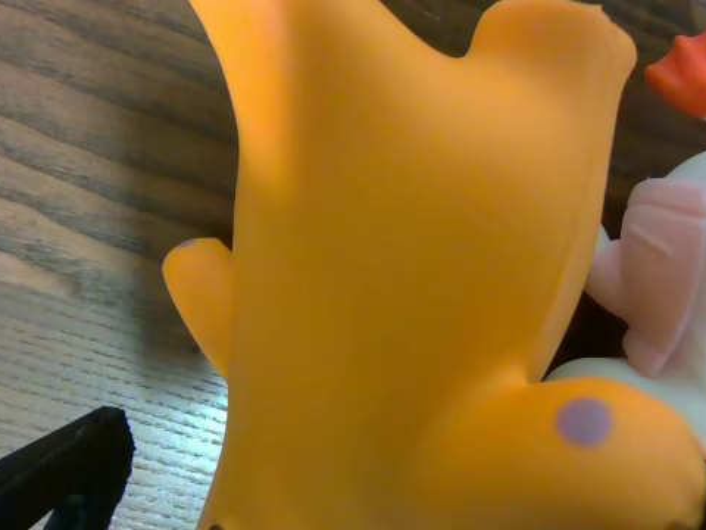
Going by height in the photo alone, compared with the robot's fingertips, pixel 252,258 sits higher.
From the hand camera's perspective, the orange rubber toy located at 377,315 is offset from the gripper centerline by 0.033 metres up.
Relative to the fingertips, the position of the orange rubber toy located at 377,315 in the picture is higher.
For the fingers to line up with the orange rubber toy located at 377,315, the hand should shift 0.005 metres right.
